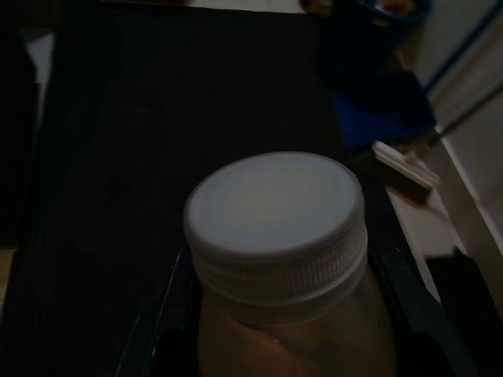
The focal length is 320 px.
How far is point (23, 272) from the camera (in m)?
0.605
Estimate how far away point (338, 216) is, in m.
0.060
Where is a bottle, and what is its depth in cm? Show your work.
Location: (294, 308)
Edges: (199, 279), (366, 261)
Span in pixels = √((366 - 199)² + (279 - 261)²) = 168 px
Real span ≈ 3.5 cm
Depth = focal length · real span / span in pixels = 320 · 3.5 / 168 = 6.7 cm
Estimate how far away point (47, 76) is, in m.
0.851
